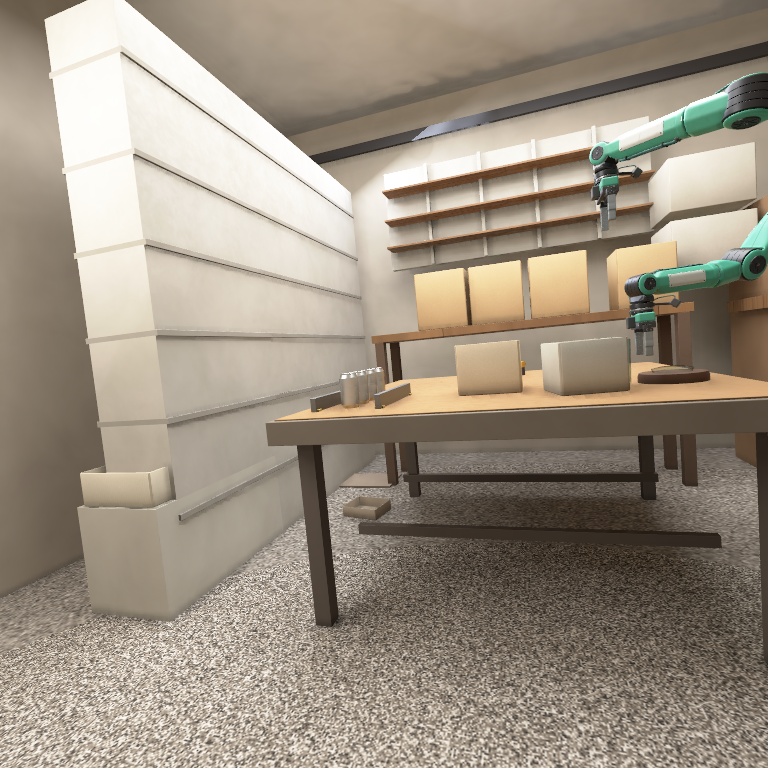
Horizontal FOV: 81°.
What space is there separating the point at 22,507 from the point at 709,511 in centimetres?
320.7

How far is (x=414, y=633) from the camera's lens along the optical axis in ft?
4.653

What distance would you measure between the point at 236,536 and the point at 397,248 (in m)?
2.346

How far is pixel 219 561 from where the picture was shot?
1880 millimetres

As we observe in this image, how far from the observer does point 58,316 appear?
223.6cm

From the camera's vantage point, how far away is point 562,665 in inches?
48.05

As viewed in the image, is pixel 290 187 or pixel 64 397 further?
pixel 290 187

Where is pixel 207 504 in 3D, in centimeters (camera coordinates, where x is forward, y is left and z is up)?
(182.0, 72.3, -49.3)

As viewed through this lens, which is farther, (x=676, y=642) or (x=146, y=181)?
(x=146, y=181)

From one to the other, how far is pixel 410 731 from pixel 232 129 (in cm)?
247.1

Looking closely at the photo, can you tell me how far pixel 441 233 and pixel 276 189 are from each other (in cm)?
137.6

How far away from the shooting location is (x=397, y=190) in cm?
334.1

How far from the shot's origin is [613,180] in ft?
4.452

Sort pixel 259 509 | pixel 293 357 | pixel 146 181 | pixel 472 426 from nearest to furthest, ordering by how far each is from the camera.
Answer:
pixel 472 426 → pixel 146 181 → pixel 259 509 → pixel 293 357

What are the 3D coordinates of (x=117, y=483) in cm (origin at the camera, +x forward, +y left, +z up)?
(163.9, 98.3, -36.7)

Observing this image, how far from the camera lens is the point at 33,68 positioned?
220.1cm

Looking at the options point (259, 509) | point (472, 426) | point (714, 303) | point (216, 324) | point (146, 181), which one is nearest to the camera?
point (472, 426)

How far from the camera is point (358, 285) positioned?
12.206ft

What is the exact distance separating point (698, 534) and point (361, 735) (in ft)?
3.906

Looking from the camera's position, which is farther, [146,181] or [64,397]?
[64,397]

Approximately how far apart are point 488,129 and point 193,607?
3.681 metres

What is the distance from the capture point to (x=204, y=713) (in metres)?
1.168

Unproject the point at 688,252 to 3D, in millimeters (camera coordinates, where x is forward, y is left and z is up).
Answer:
(2544, -1743, 753)
